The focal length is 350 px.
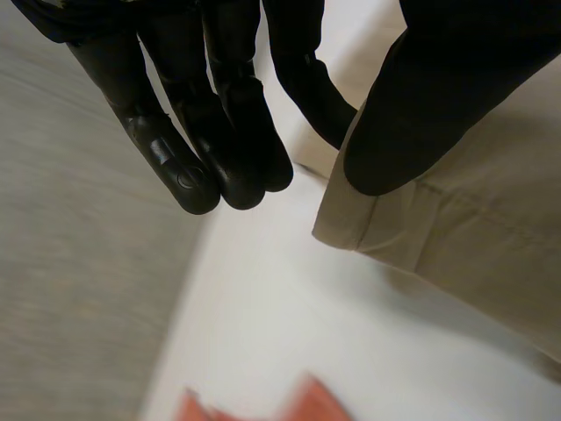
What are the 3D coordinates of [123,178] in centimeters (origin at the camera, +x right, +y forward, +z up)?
(-26.0, 56.9, 5.3)

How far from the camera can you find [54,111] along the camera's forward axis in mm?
512

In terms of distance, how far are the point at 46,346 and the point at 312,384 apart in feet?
1.500

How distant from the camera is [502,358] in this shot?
20.0cm

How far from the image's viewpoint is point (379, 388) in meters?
0.252

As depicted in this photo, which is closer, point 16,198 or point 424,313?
point 424,313

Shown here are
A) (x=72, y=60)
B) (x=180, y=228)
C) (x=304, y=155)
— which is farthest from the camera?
(x=180, y=228)

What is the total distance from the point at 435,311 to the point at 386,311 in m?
0.041

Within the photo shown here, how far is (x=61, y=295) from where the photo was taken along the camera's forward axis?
0.532 meters

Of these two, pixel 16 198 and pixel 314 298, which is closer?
pixel 314 298

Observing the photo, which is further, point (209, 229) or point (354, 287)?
point (209, 229)

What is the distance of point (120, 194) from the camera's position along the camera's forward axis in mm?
568

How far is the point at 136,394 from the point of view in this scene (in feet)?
1.974

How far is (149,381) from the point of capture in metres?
0.612

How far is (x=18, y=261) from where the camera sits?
19.72 inches

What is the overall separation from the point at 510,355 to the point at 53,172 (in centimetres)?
59.0

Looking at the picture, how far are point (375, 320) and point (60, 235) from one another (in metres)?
0.487

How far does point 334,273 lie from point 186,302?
38.1cm

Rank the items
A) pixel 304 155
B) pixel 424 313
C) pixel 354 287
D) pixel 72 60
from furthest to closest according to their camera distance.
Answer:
pixel 72 60 → pixel 304 155 → pixel 354 287 → pixel 424 313

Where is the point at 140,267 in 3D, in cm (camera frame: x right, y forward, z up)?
(-24.1, 59.2, -9.9)

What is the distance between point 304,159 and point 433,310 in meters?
0.256

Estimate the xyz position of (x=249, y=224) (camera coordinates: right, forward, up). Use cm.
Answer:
(-4.6, 51.8, -2.2)

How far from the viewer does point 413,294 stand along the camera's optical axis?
260 mm
